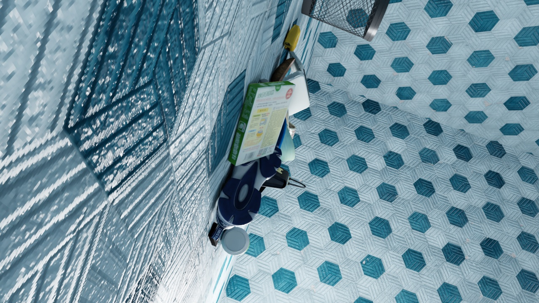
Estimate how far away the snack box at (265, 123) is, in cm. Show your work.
Opposite edges: (270, 82), (247, 162)
Actual size parallel to the image plane ≈ 17.0 cm
Size in the image = √((270 - 247)² + (162 - 82)²) = 83 px
Focal length ≈ 390 px
Distance from the camera = focal length · actual size / size in the image = 390 · 17.0 / 83 = 79.9 cm
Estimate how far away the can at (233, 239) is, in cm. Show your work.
Opposite edges: (220, 240), (249, 240)
Actual size parallel to the image plane ≈ 9.4 cm
Size in the image = 249 - 220 = 29 px
Distance from the camera = focal length · actual size / size in the image = 390 · 9.4 / 29 = 126.4 cm
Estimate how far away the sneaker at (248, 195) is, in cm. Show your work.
Opposite edges: (278, 147), (213, 244)
Actual size parallel to the image plane ≈ 26.5 cm
Size in the image = √((278 - 213)² + (244 - 147)²) = 117 px
Distance from the camera = focal length · actual size / size in the image = 390 · 26.5 / 117 = 88.3 cm
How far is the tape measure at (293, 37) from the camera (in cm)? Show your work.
Opposite edges: (297, 25), (287, 49)
Actual size parallel to the image plane ≈ 7.0 cm
Size in the image = √((297 - 287)² + (49 - 25)²) = 26 px
Distance from the camera = focal length · actual size / size in the image = 390 · 7.0 / 26 = 105.0 cm
